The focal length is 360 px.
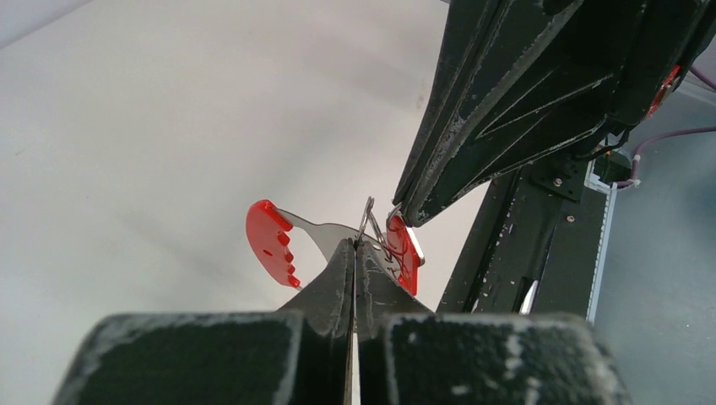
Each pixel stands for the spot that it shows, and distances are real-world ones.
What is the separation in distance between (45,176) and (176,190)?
0.153 m

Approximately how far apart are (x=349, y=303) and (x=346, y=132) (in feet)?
1.446

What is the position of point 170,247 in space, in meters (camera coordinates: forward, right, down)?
(0.398, -0.209, 0.048)

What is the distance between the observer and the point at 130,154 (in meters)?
0.453

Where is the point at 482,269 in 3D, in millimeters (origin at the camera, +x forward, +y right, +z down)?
(429, 145, 78)

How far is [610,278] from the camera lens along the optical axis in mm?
434

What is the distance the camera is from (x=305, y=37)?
23.84 inches

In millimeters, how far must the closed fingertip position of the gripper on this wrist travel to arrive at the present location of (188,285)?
299

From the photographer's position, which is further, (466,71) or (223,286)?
(223,286)

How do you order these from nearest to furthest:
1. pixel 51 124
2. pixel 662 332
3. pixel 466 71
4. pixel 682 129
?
pixel 466 71
pixel 662 332
pixel 51 124
pixel 682 129

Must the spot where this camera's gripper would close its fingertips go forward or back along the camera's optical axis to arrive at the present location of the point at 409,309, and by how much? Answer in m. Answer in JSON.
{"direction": "back", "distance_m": 0.069}

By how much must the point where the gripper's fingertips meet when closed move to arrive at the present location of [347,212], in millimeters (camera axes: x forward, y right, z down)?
(296, -14, -8)

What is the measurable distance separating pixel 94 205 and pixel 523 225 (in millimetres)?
516

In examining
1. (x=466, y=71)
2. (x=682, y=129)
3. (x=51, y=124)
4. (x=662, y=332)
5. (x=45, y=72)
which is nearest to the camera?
(x=466, y=71)

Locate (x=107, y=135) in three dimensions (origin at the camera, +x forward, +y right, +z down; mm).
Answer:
(464, -325, -88)

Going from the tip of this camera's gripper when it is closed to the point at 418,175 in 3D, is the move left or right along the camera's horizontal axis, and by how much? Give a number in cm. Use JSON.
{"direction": "right", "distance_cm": 2.1}

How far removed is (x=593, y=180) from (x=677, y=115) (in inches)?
10.22

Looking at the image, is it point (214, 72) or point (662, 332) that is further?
point (214, 72)

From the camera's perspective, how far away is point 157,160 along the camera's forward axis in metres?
0.453

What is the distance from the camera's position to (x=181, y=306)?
0.368 metres

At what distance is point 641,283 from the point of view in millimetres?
435

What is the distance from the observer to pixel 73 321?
1.147ft

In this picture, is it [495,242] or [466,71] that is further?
[495,242]

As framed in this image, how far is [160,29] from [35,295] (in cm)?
42.9

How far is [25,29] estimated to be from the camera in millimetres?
537

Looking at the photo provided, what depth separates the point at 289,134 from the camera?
497 mm

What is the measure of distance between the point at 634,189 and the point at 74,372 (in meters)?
0.637
